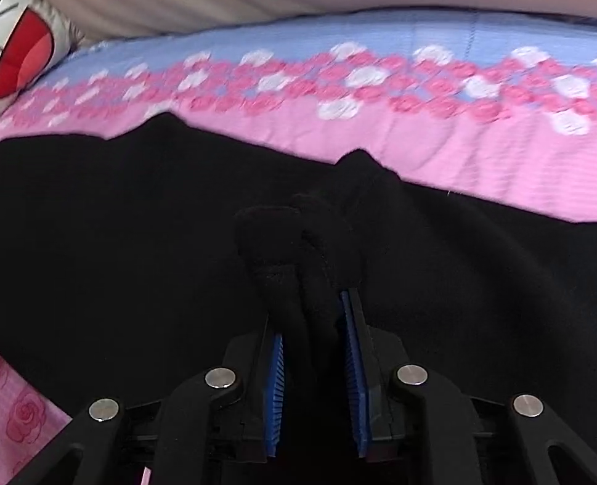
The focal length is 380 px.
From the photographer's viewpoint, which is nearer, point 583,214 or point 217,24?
point 583,214

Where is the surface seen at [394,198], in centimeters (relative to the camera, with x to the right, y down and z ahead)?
(4.4, -2.0, 17.1)

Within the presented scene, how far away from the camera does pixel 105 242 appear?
0.671 feet

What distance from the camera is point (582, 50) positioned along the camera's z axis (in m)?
0.271

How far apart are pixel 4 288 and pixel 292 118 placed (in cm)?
25.5

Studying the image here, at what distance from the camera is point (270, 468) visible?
12.2 centimetres

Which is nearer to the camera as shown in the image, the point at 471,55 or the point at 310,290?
the point at 310,290

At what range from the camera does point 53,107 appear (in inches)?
17.73

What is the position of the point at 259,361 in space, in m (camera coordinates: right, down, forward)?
(-0.009, 0.027, 0.084)

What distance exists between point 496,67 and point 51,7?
731mm

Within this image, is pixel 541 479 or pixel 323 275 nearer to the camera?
pixel 541 479

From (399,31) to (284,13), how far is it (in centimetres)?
15.0

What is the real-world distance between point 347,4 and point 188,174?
11.56 inches

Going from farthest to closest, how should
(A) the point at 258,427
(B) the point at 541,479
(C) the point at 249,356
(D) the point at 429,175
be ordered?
(D) the point at 429,175 → (C) the point at 249,356 → (A) the point at 258,427 → (B) the point at 541,479

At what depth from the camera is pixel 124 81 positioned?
0.436m

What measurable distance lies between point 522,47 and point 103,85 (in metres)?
0.522

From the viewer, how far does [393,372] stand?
7.6cm

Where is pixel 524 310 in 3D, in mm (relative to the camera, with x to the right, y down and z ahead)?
(89, 29, 130)

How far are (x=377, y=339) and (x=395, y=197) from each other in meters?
0.097

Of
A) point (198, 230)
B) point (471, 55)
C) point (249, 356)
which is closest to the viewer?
point (249, 356)

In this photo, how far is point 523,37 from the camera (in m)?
0.300

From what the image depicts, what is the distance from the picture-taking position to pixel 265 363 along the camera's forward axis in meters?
0.084

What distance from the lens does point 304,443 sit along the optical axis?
0.122m
